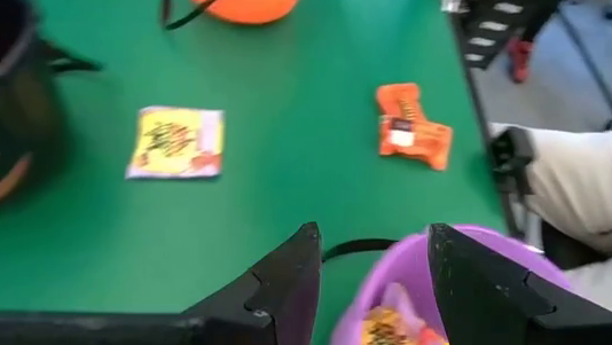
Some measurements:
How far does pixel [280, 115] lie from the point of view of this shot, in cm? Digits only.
43.1
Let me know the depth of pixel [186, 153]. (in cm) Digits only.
37.7
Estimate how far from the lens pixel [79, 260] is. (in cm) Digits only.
31.1
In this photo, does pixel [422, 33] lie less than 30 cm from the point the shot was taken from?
no
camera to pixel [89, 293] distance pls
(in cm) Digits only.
30.0
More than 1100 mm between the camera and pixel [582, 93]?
yes
